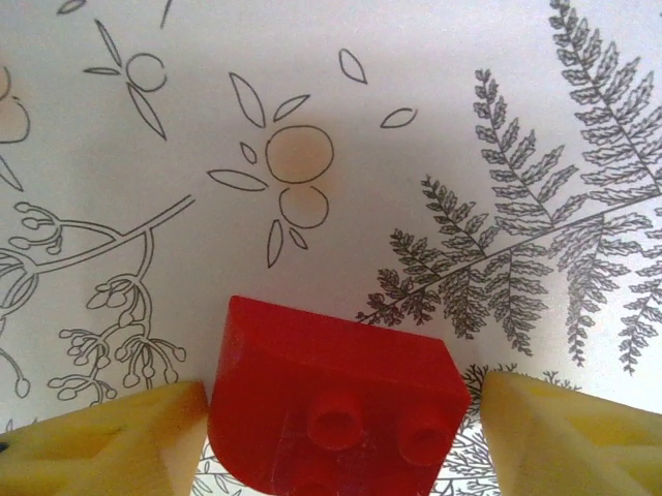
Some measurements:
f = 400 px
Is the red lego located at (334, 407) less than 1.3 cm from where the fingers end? no
